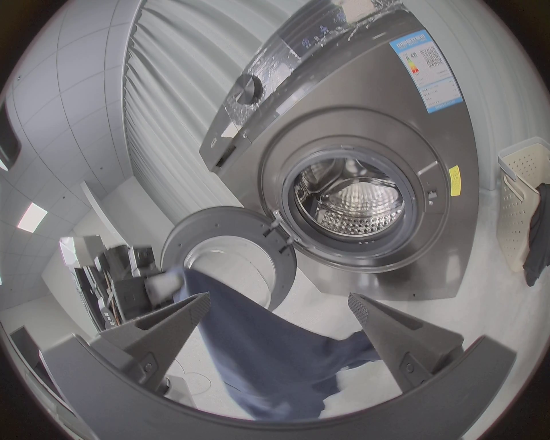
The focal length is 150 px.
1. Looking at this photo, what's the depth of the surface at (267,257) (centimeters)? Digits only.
45.7
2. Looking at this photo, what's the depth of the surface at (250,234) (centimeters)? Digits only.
42.8
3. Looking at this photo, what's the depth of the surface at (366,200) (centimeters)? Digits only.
55.0
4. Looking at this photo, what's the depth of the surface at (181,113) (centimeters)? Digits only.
93.7
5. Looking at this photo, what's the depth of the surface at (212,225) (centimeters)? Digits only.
39.7
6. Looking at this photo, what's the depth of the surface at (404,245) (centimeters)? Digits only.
28.4
